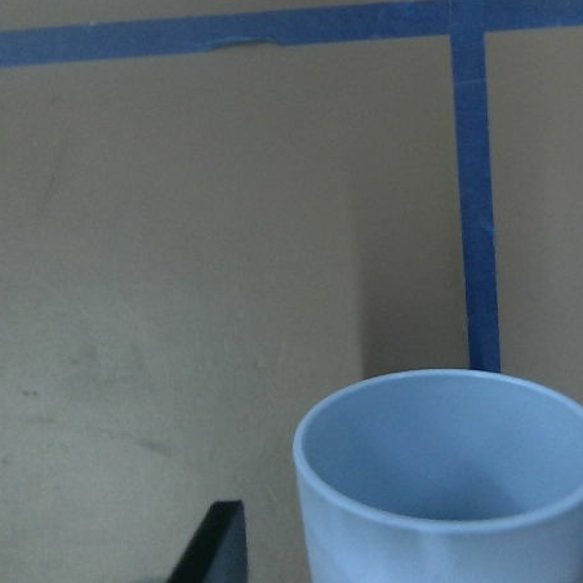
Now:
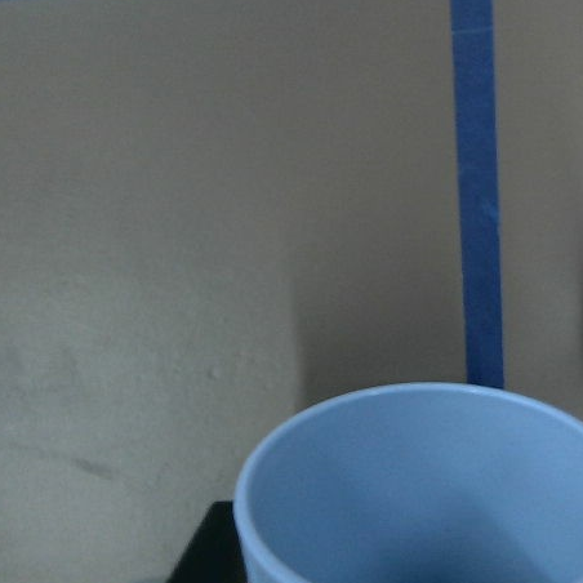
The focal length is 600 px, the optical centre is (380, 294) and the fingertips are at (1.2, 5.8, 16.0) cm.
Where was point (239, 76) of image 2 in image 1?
[282, 120]
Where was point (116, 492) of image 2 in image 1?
[174, 466]
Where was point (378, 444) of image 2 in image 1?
[400, 419]
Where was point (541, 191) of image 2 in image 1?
[527, 210]
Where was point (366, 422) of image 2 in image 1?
[387, 401]
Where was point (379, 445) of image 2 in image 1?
[401, 420]
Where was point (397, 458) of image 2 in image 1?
[416, 431]
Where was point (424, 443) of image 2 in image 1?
[437, 418]
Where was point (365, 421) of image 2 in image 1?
[386, 400]
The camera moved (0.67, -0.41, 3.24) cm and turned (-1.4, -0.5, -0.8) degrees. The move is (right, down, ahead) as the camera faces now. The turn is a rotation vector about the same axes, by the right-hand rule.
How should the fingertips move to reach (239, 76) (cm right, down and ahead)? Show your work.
Same point in image 1: (282, 120)
Lens distortion: small
With the camera's turn undone = (282, 120) rotated by (1.4, 0.5, 0.8) degrees = (289, 103)
Shift in x = 289 - 239 = 50 px
Pixels from centre = 289 - 380 = -91 px
Depth = (focal length * move right - pixels from centre * move ahead) / shift = (600 * 0.67 - (-91) * 3.24) / 50 = (402 - (-294.84)) / 50 = 696.84 / 50 = 13.9 cm
Right of the camera = (x - centre x) * depth / focal length = (239 - 380) * 13.9 / 600 = -3.3 cm
Down from the camera = (y - centre y) * depth / focal length = (76 - 294) * 13.9 / 600 = -5.1 cm
From the fingertips = (right, down, depth) - fingertips = (-3.3, -5.1, 13.9) - (1.2, 5.8, 16.0) = (-4.5, -10.9, -2.1) cm
Between the fingers? no
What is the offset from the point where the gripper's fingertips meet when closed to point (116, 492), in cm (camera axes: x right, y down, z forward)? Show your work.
Same point in image 1: (174, 466)
Lens distortion: small
With the camera's turn undone = (174, 466) rotated by (1.4, 0.5, 0.8) degrees = (179, 447)
Shift in x = 179 - 116 = 63 px
Pixels from centre = 179 - 380 = -201 px
Depth = (focal length * move right - pixels from centre * move ahead) / shift = (600 * 0.67 - (-201) * 3.24) / 63 = (402 - (-651.24)) / 63 = 1053.24 / 63 = 16.7 cm
Right of the camera = (x - centre x) * depth / focal length = (116 - 380) * 16.7 / 600 = -7.3 cm
Down from the camera = (y - centre y) * depth / focal length = (492 - 294) * 16.7 / 600 = 5.5 cm
From the fingertips = (right, down, depth) - fingertips = (-7.3, 5.5, 16.7) - (1.2, 5.8, 16.0) = (-8.5, -0.3, 0.7) cm
Between the fingers? no
